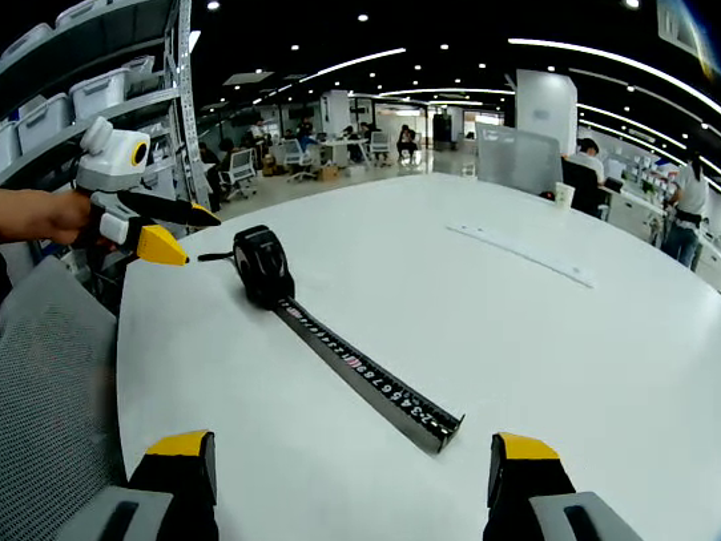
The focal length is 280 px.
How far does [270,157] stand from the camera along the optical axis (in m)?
4.966

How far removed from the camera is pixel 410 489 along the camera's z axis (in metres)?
0.133

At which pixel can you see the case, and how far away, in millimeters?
(261, 262), 296 millimeters

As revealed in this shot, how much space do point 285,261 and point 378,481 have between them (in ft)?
0.806

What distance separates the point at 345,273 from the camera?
0.367 meters

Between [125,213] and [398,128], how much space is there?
578.9 centimetres

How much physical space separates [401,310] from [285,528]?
23.0cm

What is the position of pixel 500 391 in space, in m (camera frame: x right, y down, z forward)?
(0.115, 0.095, 0.193)

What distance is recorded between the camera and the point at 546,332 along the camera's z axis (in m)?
0.245

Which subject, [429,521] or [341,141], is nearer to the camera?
[429,521]

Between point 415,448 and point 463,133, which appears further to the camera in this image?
point 463,133

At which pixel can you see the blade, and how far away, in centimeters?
[363, 375], 20.8 centimeters

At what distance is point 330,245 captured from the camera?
0.447 metres

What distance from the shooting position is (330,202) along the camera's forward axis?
681mm

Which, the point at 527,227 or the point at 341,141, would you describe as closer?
the point at 527,227

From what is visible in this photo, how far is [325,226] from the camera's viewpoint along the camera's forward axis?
1.734 feet

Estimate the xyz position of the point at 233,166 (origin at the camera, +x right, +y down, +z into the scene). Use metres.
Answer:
(-2.017, -1.717, 4.007)

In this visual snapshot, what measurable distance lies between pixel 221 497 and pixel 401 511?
117mm

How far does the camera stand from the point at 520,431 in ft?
0.518

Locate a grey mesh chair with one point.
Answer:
(29, 398)
